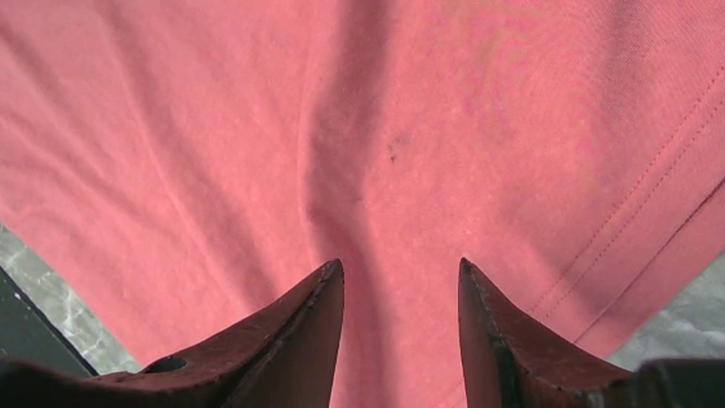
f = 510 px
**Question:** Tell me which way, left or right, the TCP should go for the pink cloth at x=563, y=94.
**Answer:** right

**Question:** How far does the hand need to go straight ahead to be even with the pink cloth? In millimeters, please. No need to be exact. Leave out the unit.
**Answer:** 63

